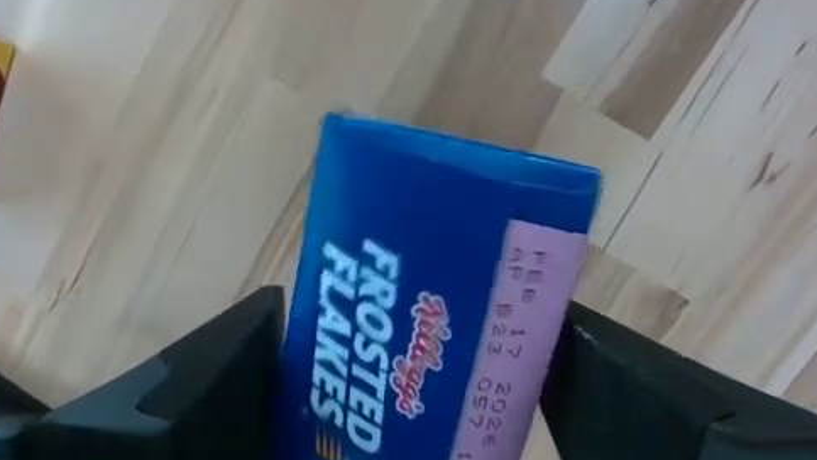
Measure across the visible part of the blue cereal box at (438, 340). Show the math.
Physical span ≈ 3.9 cm
Edge pixels: (292, 314), (548, 361)
Span in the image = sqrt((548 - 292)^2 + (361 - 314)^2) = 260 px
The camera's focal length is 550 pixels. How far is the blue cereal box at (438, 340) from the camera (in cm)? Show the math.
Depth = focal length * physical span / span in the image = 550 * 3.9 / 260 = 8.2 cm
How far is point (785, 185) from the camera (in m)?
0.186
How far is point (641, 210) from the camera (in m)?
0.194
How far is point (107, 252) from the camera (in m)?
0.225
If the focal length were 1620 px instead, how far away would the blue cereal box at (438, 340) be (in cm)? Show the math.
Depth = focal length * physical span / span in the image = 1620 * 3.9 / 260 = 24.3 cm
